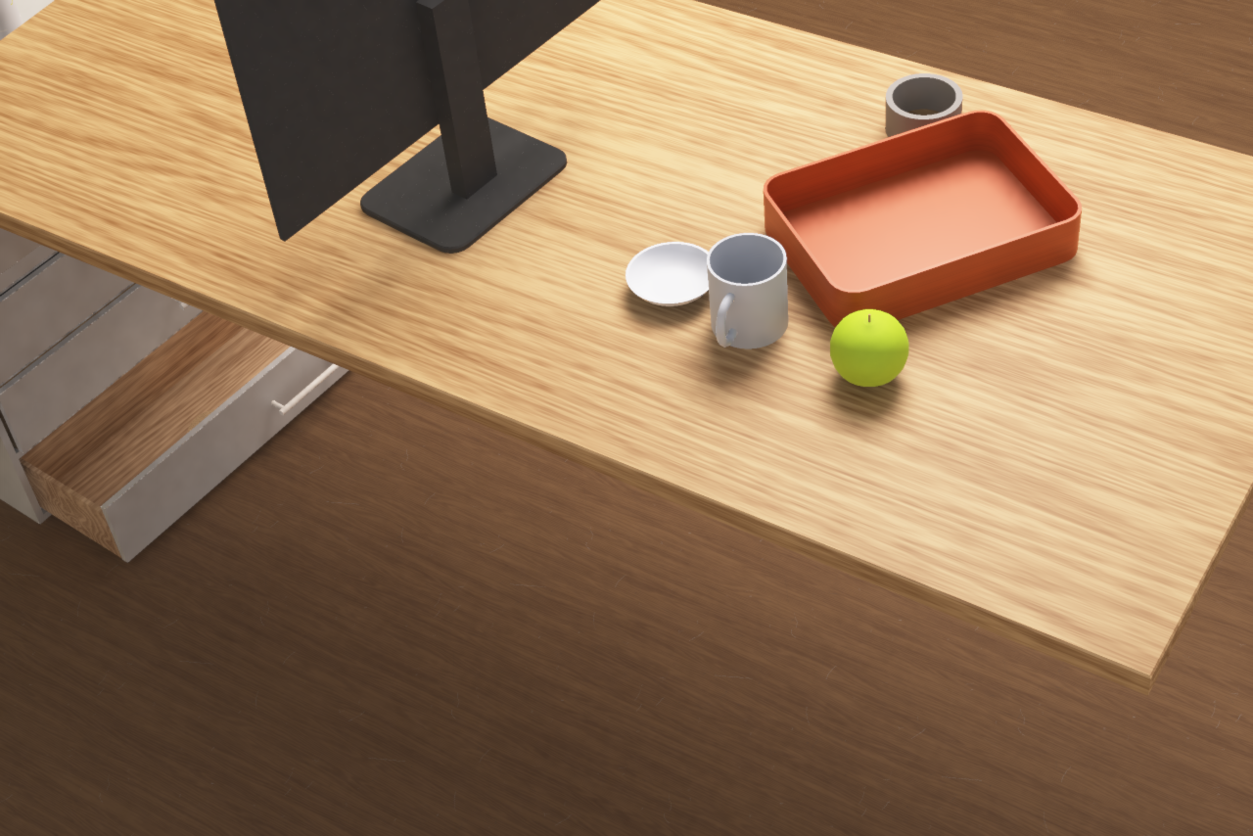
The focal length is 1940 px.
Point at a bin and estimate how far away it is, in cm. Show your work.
Position in the image: (921, 217)
Edge pixels: (787, 262), (1056, 175)
Size in pixels = √((1056 - 787)² + (262 - 175)²) = 283 px
Physical size ≈ 32.3 cm
Distance from the camera = focal length × physical size / size in pixels = 1940 × 32.3 / 283 = 221.4 cm
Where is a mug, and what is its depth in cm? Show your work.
Position in the image: (748, 303)
Edge pixels: (745, 233), (749, 347)
Size in pixels = √((749 - 745)² + (347 - 233)²) = 114 px
Physical size ≈ 12.6 cm
Distance from the camera = focal length × physical size / size in pixels = 1940 × 12.6 / 114 = 214.4 cm
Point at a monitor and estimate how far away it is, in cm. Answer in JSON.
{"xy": [383, 97], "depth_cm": 217.7}
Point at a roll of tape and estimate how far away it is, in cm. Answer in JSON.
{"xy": [920, 98], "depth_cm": 238.5}
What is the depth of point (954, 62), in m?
3.918
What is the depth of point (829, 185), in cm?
227.7
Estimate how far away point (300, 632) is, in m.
3.029
